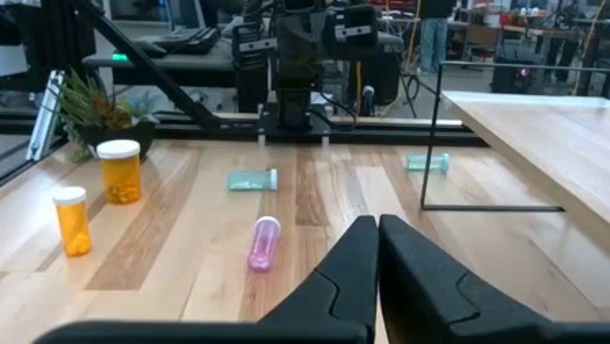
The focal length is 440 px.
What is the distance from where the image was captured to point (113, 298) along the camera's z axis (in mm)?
374

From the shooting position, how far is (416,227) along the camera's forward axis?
1.625 ft

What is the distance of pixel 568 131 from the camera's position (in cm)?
34.7

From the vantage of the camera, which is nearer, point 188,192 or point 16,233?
point 16,233

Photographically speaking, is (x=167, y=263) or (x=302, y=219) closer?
(x=167, y=263)

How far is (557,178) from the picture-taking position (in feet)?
0.83

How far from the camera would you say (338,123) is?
811mm

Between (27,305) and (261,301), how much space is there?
0.602 ft

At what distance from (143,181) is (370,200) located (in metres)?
0.30

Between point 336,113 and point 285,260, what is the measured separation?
492 millimetres

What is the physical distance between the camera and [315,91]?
79.1cm

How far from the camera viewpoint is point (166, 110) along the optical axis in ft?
2.66

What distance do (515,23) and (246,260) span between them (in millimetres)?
4443

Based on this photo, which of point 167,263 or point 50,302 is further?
point 167,263

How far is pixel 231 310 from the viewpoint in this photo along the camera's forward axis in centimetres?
36.3

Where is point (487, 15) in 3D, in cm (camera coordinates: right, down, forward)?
(172.7, -148.1, 402.2)

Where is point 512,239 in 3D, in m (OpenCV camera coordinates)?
(0.230, 0.075, 0.475)

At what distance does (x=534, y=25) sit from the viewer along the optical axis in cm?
405.4

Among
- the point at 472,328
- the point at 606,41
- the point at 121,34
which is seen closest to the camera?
the point at 472,328

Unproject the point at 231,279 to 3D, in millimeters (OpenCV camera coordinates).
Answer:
(-65, 95, 402)

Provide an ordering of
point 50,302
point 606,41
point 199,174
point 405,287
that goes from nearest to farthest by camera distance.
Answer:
point 405,287 < point 50,302 < point 199,174 < point 606,41

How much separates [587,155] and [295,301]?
0.30 m

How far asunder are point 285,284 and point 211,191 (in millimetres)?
215
